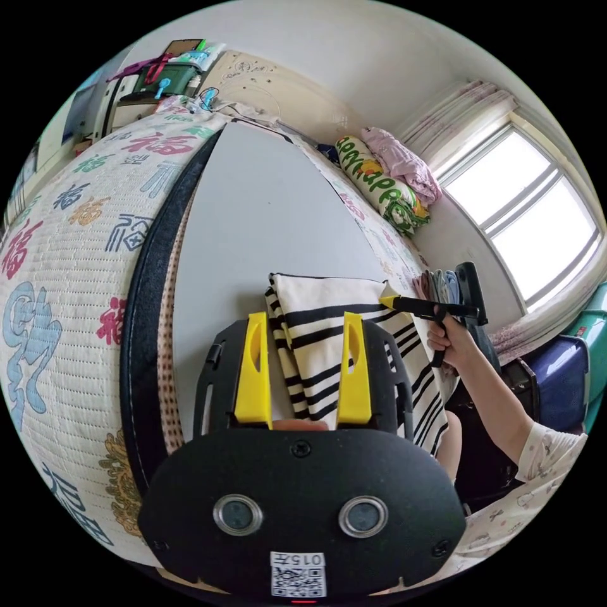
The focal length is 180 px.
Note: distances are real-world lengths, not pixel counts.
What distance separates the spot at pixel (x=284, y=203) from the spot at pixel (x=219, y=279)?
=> About 27.1 cm apart.
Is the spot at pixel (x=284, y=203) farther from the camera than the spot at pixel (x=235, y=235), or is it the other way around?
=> The spot at pixel (x=284, y=203), it's more distant.
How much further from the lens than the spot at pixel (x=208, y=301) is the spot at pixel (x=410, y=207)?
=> That's about 93.5 cm.
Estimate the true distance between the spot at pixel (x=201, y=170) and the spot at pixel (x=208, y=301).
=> Around 32.4 cm, point to point.
